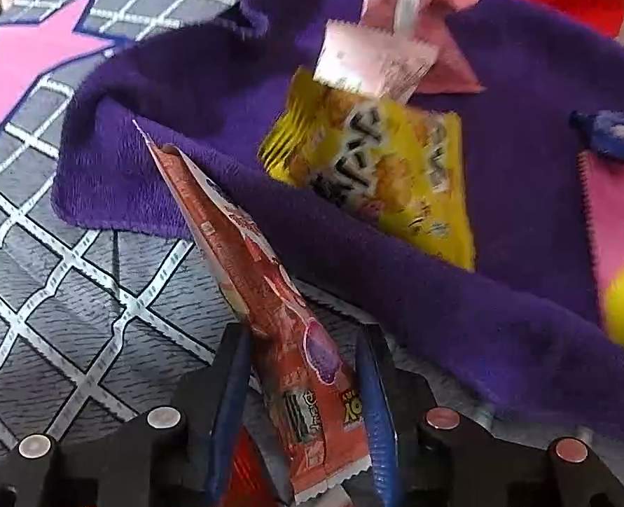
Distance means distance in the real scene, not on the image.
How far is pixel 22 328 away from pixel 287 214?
0.118 meters

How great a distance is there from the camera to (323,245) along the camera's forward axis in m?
0.132

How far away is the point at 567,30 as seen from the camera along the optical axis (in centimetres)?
20.3

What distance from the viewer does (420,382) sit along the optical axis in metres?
0.094

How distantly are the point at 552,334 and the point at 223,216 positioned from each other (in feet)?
0.333

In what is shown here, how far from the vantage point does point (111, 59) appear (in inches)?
6.04

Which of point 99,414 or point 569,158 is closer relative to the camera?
point 99,414

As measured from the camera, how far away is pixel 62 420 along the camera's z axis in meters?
0.129

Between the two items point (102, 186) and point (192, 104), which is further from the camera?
point (192, 104)

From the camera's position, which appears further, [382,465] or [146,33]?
[146,33]

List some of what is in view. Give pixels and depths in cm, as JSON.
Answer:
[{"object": "purple towel", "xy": [505, 310], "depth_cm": 11.4}, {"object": "long red-pink snack stick", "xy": [253, 297], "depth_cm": 11.7}]

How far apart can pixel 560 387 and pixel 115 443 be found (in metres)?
0.123

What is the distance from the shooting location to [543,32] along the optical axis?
0.211m

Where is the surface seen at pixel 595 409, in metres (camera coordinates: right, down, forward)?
(0.094, 0.053, 0.114)

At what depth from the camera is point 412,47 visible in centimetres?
17.5

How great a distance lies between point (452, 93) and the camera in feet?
0.671

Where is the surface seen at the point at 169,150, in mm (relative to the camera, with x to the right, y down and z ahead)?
(-44, -32, 126)

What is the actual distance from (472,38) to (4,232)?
0.919 feet
